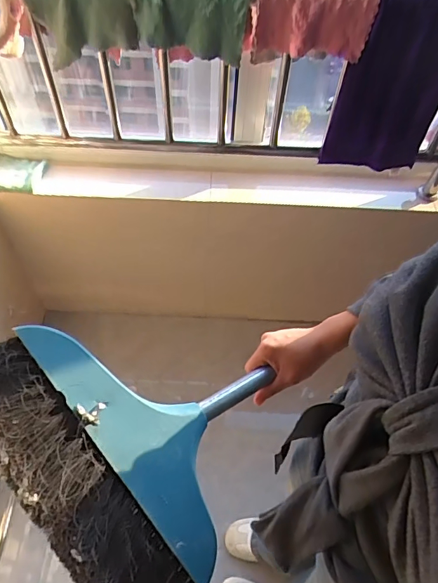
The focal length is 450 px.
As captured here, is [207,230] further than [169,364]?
No

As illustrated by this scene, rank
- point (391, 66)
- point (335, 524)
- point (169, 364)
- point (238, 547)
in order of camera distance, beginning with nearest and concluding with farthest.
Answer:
point (335, 524) → point (391, 66) → point (238, 547) → point (169, 364)

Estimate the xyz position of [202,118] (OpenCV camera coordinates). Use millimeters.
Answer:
(-46, -467, 1206)

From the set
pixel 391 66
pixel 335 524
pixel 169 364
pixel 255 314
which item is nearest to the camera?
pixel 335 524

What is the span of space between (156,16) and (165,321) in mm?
997

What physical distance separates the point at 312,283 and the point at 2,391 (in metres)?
1.130

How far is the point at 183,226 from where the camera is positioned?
1.246 meters

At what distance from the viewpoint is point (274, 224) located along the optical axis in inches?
47.38

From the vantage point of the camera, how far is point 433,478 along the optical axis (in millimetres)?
237

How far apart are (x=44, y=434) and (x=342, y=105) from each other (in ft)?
2.858

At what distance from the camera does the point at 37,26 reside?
2.904 ft

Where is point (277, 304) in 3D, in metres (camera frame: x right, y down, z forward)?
(0.196, 0.045, 1.518)

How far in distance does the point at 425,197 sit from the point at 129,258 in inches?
33.36

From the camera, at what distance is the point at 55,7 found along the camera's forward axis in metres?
0.872

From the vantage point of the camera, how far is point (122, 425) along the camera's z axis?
0.469 meters

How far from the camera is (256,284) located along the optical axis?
4.728 ft

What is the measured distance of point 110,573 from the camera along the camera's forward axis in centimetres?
41.3

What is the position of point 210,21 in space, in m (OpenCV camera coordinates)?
(-0.016, -0.494, 0.821)

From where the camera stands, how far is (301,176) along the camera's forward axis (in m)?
1.231

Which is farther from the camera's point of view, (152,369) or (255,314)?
(152,369)

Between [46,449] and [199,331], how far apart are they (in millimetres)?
1198

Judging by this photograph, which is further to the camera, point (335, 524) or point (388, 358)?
point (335, 524)

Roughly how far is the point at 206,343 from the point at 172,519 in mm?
1209
